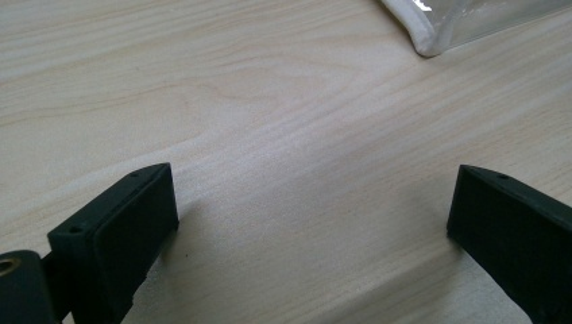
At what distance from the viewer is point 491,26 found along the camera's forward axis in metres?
0.14

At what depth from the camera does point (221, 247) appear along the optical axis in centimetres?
9.7

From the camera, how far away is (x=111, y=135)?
0.382 ft

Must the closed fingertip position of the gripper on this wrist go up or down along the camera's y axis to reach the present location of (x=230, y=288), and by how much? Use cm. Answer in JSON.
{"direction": "down", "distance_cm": 3.2}

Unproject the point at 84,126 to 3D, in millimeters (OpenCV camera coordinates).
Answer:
(-82, -15, 118)

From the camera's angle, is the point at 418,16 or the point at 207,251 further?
the point at 418,16

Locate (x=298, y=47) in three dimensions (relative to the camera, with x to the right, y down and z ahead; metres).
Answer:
(0.006, -0.053, 0.136)

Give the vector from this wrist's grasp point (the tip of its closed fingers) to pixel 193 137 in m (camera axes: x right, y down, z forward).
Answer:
(-0.046, -0.017, 0.002)

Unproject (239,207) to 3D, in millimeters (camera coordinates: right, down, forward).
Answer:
(-16, 16, 103)

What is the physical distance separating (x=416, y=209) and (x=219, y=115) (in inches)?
3.28

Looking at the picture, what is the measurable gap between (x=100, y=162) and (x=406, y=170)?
0.12 m

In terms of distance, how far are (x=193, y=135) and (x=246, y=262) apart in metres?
0.05

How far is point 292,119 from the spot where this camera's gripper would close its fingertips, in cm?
2.6

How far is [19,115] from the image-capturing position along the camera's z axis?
12.1 centimetres

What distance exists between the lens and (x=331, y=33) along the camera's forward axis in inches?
5.51

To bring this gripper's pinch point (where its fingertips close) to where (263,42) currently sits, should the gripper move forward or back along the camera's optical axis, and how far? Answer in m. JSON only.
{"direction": "forward", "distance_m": 0.024}

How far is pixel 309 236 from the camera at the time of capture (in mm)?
99

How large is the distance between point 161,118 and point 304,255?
7.9 cm

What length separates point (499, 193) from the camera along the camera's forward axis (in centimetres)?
6.6

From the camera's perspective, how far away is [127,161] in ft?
0.37

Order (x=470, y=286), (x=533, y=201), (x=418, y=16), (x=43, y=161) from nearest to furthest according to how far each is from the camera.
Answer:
1. (x=533, y=201)
2. (x=470, y=286)
3. (x=43, y=161)
4. (x=418, y=16)

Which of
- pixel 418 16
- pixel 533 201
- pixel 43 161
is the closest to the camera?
pixel 533 201

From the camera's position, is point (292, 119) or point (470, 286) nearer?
point (470, 286)

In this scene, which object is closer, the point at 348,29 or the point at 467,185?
the point at 467,185

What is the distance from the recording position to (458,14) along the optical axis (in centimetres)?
14.3

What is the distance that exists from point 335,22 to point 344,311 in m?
0.13

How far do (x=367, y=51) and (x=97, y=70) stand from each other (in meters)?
0.12
